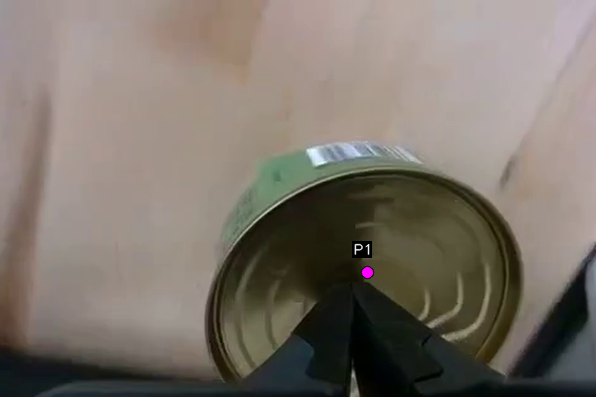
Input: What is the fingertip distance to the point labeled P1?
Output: About 0.3 inches.
